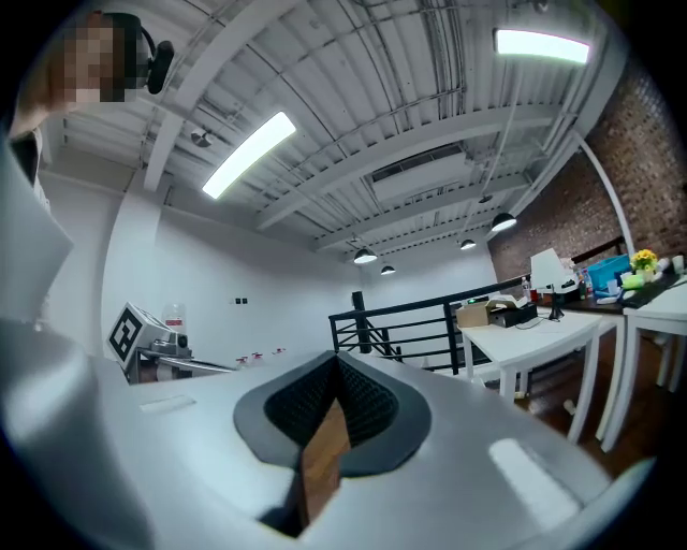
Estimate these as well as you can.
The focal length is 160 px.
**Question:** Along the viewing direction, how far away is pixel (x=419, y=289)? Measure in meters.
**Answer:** 6.10 metres

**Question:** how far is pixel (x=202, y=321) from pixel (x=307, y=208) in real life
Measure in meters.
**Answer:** 2.70 metres

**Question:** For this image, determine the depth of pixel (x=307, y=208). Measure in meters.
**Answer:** 3.14 metres

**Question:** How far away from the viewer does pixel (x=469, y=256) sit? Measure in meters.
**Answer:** 5.32 metres

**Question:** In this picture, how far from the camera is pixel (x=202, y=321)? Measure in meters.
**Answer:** 1.85 metres

